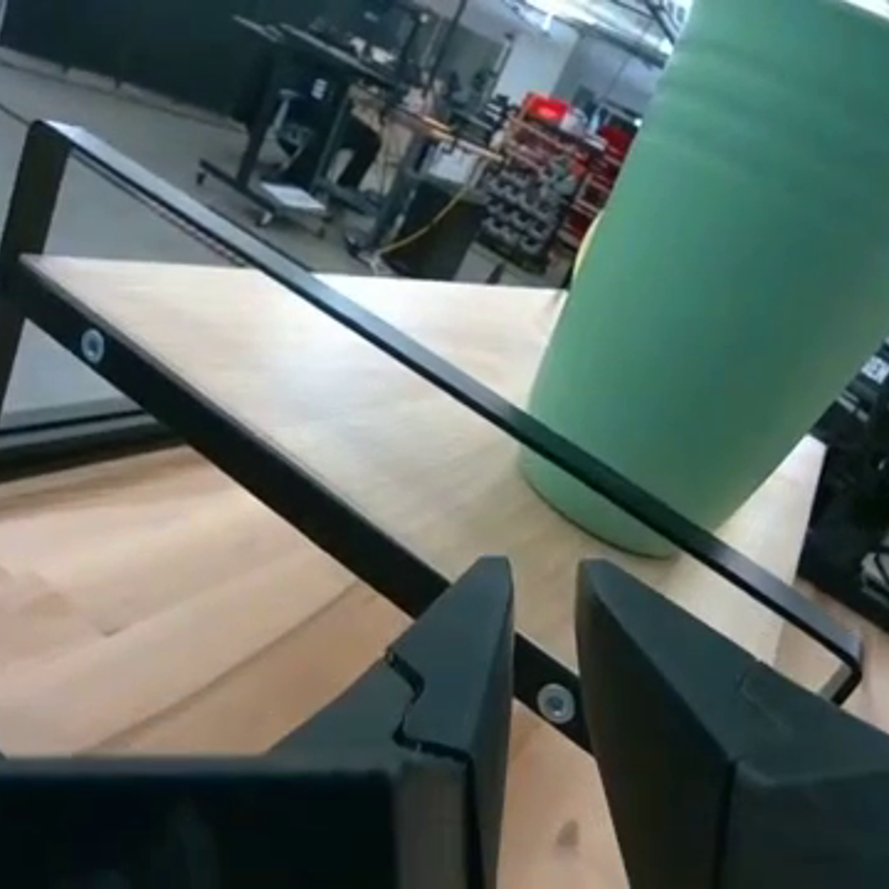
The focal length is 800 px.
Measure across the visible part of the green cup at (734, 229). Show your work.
Actual size ~ 7.0 cm
Endpoints: (628, 159), (888, 330)
Apparent size = sqrt((888 - 628)**2 + (330 - 159)**2) = 311 px
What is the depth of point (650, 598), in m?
0.090
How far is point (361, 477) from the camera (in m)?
0.176
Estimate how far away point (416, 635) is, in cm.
8.0
